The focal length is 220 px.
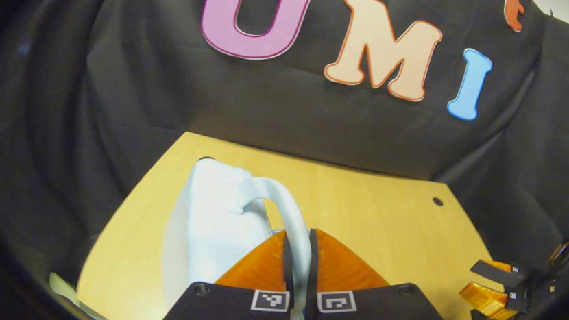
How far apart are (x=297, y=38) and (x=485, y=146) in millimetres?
866

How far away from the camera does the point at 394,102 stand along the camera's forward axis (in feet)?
1.846

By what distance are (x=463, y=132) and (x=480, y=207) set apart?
448 mm

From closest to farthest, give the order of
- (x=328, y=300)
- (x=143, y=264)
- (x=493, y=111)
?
(x=328, y=300) < (x=143, y=264) < (x=493, y=111)

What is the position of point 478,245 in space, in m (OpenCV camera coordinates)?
(0.665, 0.372, 0.488)

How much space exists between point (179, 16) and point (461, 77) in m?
0.873

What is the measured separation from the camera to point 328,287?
0.257 feet

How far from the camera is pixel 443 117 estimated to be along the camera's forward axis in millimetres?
574

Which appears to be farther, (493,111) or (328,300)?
(493,111)

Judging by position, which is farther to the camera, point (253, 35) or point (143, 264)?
point (253, 35)

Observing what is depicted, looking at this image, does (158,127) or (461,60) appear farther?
(158,127)

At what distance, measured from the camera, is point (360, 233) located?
1.723ft

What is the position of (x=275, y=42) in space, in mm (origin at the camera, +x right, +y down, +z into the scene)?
(-29, -333, 480)

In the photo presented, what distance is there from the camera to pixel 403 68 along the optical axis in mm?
486

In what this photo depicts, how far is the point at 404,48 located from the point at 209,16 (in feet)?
1.744

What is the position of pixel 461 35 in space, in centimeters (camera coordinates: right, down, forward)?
(51.3, -40.8, 38.3)

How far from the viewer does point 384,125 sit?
0.621 metres

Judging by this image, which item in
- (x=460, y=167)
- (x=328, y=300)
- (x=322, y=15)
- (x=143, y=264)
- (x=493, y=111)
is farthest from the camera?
(x=460, y=167)

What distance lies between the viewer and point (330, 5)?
1.306 ft

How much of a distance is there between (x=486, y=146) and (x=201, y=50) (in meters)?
1.113

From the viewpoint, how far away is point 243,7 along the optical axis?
416mm

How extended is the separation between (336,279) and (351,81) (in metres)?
0.566

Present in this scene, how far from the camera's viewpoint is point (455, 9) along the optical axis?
330mm
